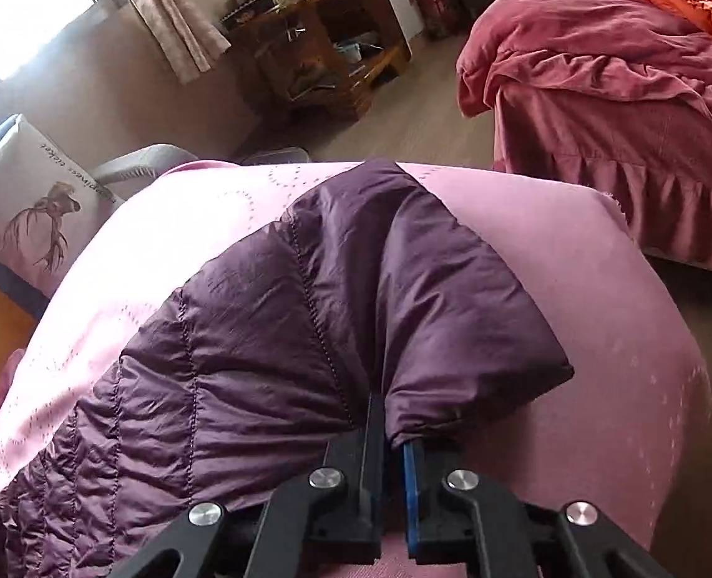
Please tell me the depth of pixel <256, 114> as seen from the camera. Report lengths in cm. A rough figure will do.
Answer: 160 centimetres
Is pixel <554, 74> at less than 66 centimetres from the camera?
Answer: Yes
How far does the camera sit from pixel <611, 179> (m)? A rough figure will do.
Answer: 0.40 metres
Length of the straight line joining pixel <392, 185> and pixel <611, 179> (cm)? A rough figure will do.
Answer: 40 centimetres
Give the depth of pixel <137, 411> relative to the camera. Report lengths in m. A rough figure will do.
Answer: 0.15 metres
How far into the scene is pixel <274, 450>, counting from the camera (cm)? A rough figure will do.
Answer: 12 centimetres
